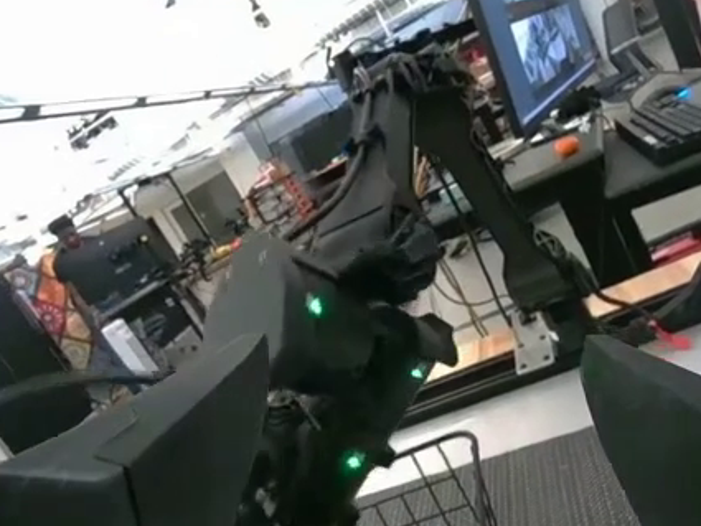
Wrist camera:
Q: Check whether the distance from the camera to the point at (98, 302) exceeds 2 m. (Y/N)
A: Y
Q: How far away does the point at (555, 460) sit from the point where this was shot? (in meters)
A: 0.519 m
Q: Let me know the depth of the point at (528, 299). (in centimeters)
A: 61.5 cm
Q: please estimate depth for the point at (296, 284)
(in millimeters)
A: 258 mm
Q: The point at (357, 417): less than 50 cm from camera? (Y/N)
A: Y
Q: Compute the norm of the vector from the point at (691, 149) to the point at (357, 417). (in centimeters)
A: 89.1 cm
